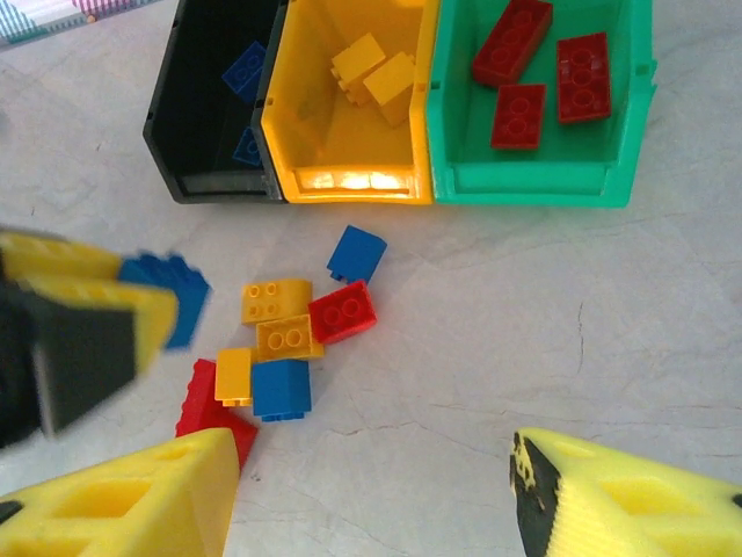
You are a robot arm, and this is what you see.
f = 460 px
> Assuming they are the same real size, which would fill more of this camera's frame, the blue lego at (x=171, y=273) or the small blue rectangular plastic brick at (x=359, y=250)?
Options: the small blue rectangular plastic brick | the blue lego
the blue lego
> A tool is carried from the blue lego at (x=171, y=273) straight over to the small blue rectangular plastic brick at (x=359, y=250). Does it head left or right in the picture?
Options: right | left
right
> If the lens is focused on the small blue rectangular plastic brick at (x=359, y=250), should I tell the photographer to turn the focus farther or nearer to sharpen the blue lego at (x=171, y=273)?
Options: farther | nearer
nearer
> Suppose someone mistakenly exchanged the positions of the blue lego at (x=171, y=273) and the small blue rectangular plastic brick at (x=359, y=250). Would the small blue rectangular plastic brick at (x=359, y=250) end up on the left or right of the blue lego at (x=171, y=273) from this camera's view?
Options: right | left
left
